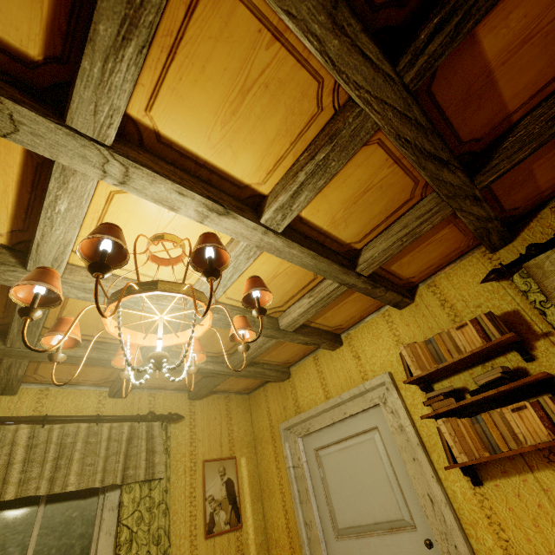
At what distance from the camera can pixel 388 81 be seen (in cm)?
105

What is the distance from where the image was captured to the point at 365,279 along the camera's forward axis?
206cm

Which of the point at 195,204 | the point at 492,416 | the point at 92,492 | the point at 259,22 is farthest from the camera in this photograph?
the point at 92,492

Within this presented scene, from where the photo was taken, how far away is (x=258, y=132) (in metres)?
1.22

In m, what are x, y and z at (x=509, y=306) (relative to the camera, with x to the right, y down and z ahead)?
(1.64, 0.21, 1.96)

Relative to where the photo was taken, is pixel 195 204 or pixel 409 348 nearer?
pixel 195 204

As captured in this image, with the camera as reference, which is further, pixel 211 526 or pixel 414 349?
pixel 211 526

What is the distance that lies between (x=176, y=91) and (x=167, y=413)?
3101 millimetres

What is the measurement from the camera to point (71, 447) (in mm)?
2281

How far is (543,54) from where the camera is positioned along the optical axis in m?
1.21

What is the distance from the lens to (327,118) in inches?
48.5

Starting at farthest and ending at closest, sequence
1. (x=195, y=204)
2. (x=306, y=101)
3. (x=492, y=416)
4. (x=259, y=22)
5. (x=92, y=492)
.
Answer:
(x=92, y=492)
(x=492, y=416)
(x=195, y=204)
(x=306, y=101)
(x=259, y=22)

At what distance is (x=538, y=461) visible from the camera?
165 cm

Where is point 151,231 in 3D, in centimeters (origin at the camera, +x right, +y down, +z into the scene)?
(-69, -25, 151)

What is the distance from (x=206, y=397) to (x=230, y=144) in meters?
3.13

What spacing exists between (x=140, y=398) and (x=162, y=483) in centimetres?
85

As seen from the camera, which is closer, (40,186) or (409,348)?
(40,186)

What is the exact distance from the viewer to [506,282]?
202cm

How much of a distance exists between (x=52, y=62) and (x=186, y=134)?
0.45 m

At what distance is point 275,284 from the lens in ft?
6.84

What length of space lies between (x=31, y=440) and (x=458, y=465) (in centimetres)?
307

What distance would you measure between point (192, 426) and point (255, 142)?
3.11m

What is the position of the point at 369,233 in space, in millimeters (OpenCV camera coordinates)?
(621, -295, 1866)
